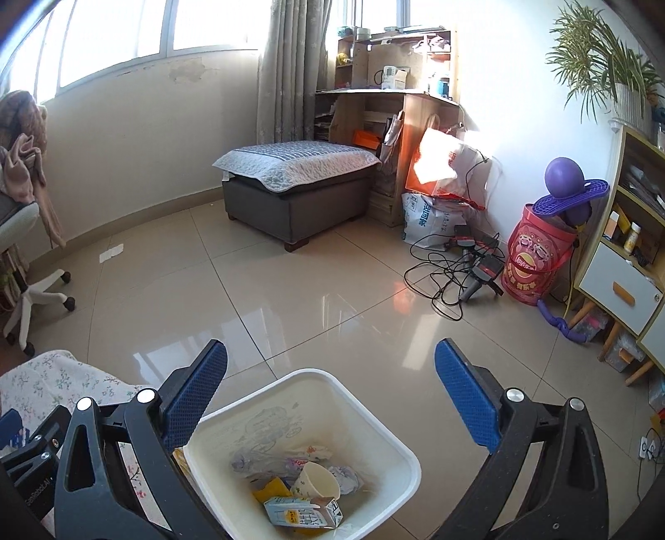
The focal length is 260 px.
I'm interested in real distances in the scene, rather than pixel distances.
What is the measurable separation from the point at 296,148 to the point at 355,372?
0.946m

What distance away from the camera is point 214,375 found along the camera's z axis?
9.1 centimetres

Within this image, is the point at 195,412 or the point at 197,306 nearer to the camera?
the point at 195,412

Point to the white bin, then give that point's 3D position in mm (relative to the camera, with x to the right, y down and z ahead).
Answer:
(364,450), at (47, 266, 312)

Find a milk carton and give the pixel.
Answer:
[304,513]

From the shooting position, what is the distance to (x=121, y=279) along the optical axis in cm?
85.0

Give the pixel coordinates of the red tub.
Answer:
[536, 262]

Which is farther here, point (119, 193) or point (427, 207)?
point (119, 193)

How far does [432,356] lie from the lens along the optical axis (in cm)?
64.5

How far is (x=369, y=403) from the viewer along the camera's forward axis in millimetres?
537

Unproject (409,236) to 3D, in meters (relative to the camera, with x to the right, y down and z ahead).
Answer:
(0.355, -0.161, 1.152)

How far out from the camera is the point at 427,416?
50.0cm

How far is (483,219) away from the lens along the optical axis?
1077mm

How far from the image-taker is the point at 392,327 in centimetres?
73.3

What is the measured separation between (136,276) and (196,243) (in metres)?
0.343

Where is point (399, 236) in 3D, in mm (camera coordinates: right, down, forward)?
(323, -170, 1209)

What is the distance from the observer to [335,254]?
3.461ft

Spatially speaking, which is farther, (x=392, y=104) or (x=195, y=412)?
(x=392, y=104)

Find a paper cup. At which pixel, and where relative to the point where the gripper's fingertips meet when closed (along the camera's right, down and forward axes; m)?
(320, 482), offset (-0.020, 0.296, 0.173)

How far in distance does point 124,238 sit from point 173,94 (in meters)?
0.921

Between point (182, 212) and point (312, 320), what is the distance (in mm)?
1247
